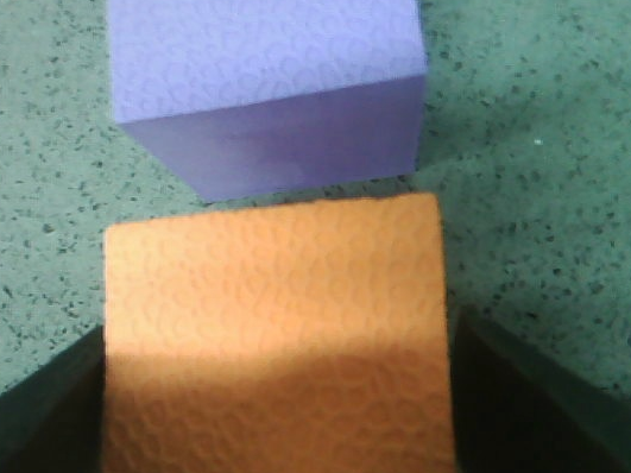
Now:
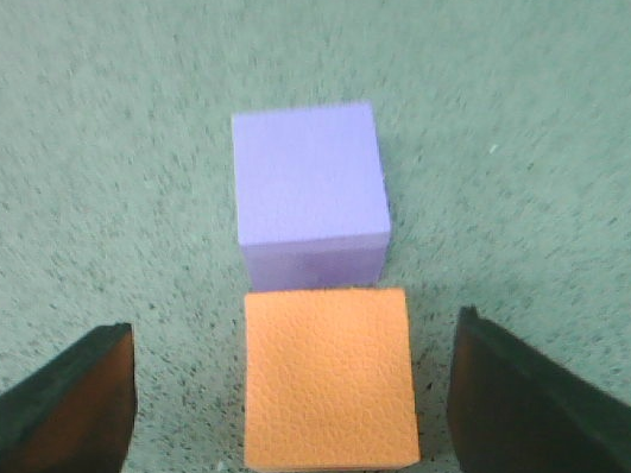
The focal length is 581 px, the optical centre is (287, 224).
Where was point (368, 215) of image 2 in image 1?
[376, 38]
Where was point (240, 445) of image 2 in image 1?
hidden
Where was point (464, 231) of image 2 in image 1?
[574, 69]
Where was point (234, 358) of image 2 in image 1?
hidden
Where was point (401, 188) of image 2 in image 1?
[456, 2]
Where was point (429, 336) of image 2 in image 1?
[508, 264]
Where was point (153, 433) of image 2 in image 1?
hidden
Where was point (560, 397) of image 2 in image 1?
on the gripper
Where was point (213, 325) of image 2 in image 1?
hidden
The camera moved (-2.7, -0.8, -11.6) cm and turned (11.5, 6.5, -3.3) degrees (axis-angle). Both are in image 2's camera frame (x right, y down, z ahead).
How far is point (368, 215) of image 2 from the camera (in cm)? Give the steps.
Same point in image 1: (376, 38)
Lens distortion: small
Corrected for the turn = (376, 38) rotated by (-11.5, -6.5, 3.3) degrees = (314, 165)
Parallax in x = 314 - 368 = -54 px
Pixels from centre = 314 - 287 = 27 px
Depth = (focal length * move right - pixels from centre * move ahead) / parallax = (581 * (-2.7) - 27 * (-11.6)) / (-54) = (-1568.7 - (-313.2)) / (-54) = -1255.5 / (-54) = 23.2 cm
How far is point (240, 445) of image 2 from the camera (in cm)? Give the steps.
Same point in image 1: hidden, so can't triangulate
Estimated depth: about 25.1 cm
